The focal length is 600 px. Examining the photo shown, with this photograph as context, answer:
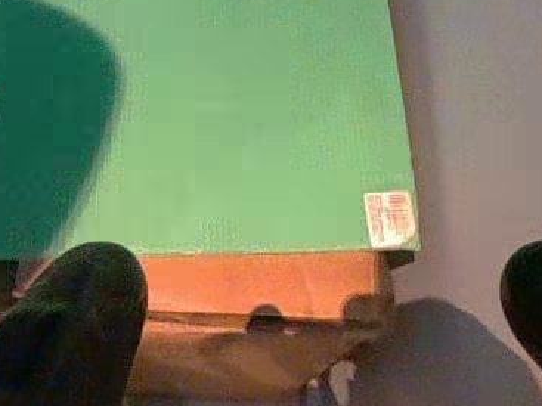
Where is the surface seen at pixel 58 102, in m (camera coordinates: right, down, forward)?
(-0.102, -0.048, 0.295)

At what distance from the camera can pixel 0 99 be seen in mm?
293

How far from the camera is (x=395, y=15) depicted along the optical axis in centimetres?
37.6

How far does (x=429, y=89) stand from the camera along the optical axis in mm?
310

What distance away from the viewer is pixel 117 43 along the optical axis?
0.310 meters

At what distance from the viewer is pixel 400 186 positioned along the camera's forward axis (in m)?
0.293

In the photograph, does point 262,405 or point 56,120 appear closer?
point 56,120

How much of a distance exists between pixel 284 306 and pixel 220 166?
0.241ft

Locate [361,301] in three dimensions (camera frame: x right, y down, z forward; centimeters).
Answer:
(4.2, 4.6, 27.1)

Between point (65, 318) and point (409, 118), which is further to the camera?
point (409, 118)

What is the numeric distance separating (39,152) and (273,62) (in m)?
0.124

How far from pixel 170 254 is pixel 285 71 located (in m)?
0.112

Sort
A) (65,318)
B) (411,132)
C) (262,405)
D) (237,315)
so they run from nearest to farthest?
(65,318) → (237,315) → (411,132) → (262,405)

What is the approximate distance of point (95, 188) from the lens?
27.9 cm

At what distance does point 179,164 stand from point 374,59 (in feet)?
0.388

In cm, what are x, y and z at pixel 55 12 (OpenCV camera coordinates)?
(-11.0, -9.7, 31.5)

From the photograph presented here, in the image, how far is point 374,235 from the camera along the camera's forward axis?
11.11 inches

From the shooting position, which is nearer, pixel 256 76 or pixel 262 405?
pixel 256 76

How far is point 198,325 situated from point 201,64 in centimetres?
13.2

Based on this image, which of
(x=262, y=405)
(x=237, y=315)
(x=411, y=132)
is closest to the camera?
(x=237, y=315)

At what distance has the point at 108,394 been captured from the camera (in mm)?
82

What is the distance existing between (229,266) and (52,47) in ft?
0.470

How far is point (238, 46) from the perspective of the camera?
31.5cm
